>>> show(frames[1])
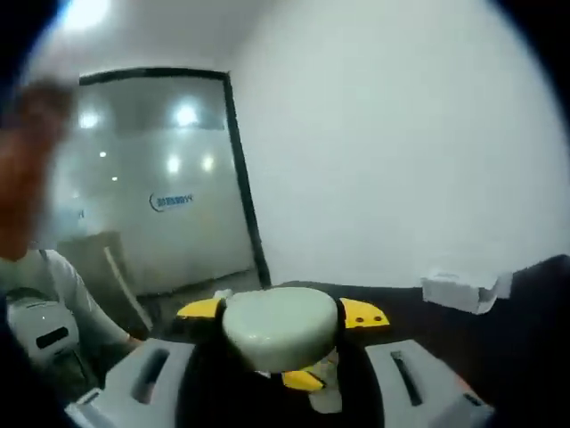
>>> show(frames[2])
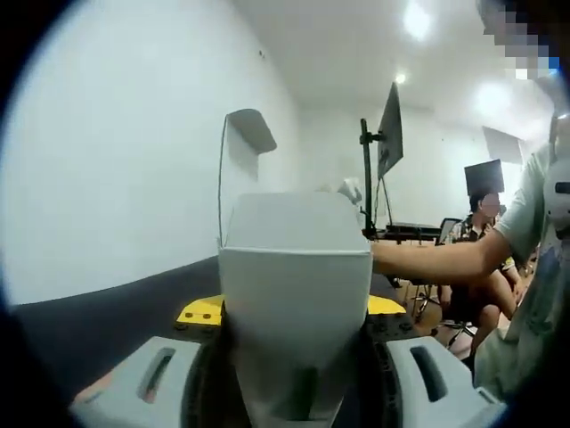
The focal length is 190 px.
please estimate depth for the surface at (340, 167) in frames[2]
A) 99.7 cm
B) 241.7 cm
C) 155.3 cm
B
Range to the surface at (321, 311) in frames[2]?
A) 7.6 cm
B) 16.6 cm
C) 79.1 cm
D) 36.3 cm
A
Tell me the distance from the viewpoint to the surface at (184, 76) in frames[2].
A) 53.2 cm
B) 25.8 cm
A
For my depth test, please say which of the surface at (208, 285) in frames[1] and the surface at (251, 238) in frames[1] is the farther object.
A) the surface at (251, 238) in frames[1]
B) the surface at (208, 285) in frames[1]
A
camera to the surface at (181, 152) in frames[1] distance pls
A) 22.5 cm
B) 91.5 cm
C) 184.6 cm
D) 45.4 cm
B
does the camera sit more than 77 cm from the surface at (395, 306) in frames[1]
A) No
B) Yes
A
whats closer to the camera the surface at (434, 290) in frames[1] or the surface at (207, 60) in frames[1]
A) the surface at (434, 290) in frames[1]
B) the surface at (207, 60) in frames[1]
A
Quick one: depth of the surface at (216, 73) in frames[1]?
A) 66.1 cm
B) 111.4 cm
B
